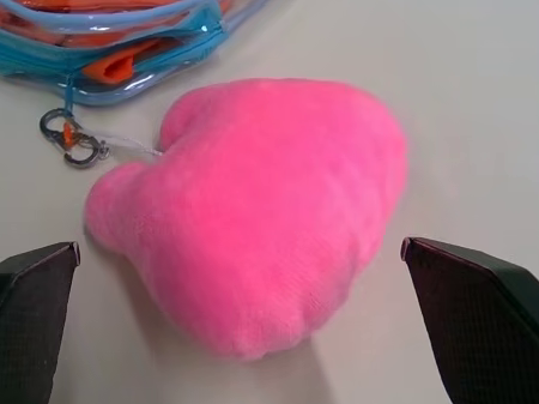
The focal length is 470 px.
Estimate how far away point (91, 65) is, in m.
0.176
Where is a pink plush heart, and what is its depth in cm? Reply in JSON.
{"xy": [249, 228], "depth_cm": 10.7}
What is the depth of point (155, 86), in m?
0.195
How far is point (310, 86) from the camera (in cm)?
13.5
